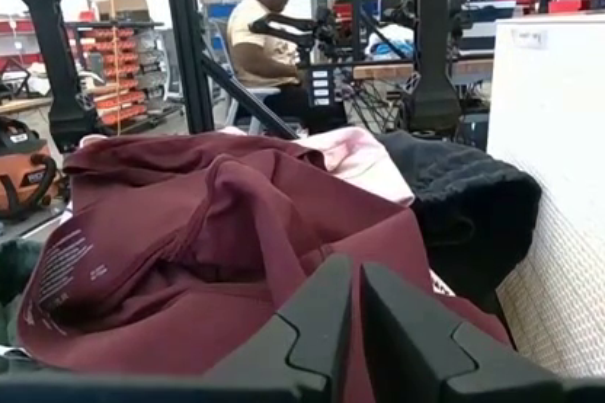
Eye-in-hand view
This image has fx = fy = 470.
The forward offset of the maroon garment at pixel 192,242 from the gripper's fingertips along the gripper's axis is 99 millimeters.
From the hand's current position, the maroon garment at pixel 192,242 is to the left.
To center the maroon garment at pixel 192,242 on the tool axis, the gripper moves 62 millimeters left and 32 millimeters down.
